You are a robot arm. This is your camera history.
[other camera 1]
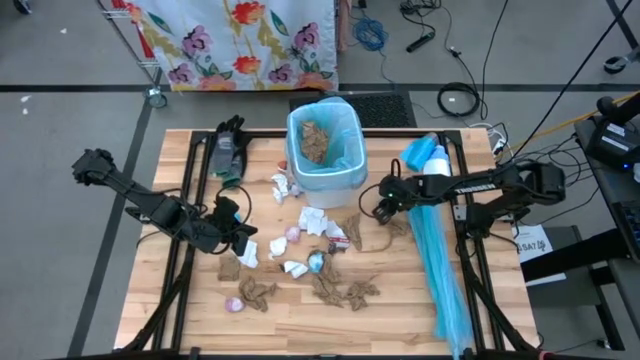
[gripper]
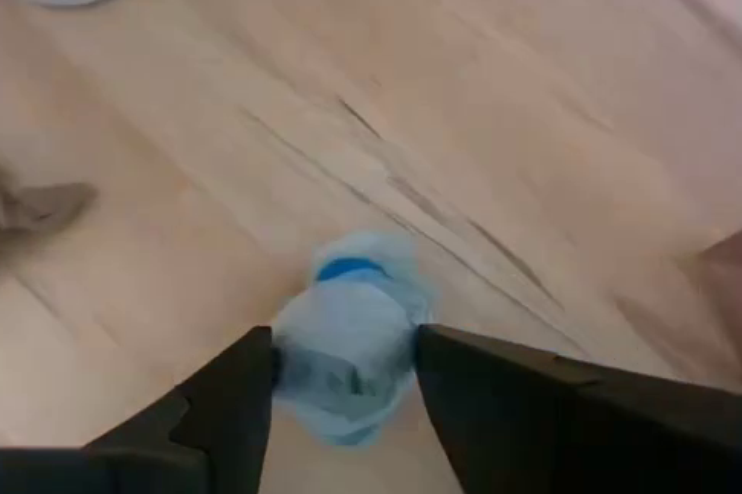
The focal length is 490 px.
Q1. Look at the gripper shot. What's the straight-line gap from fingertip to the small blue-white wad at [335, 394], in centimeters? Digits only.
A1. 1.1

